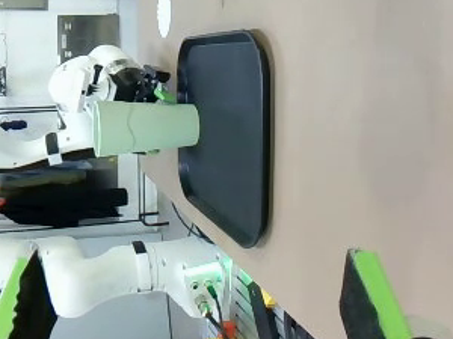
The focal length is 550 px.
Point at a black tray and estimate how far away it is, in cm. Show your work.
Position in the image: (222, 68)
Endpoints: (223, 33), (223, 231)
Size in the image = 231 - 33 = 198 px
True size ≈ 26.4 cm
Depth = focal length × true size / size in the image = 550 × 26.4 / 198 = 73.3 cm
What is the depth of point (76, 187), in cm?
437.0
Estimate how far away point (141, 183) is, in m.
4.577
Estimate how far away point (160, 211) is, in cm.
461.5
